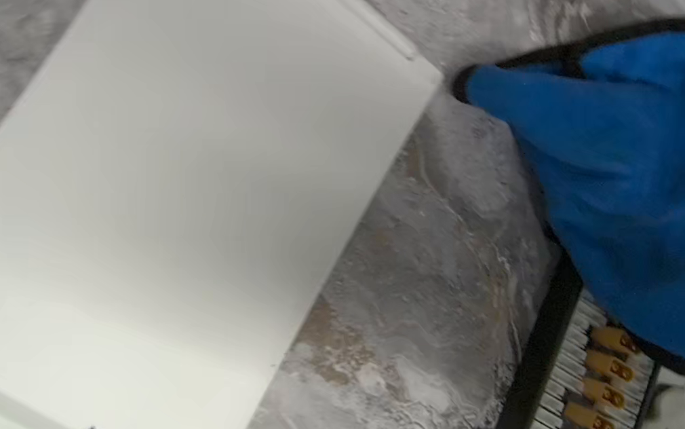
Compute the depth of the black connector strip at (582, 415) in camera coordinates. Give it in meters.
0.260 meters
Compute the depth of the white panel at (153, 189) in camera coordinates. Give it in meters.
0.194 meters
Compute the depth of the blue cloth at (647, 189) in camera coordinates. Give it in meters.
0.244 meters
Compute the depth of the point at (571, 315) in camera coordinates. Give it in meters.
0.265 meters
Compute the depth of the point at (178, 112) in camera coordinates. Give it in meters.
0.200 meters
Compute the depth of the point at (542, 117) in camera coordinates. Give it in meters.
0.239 meters
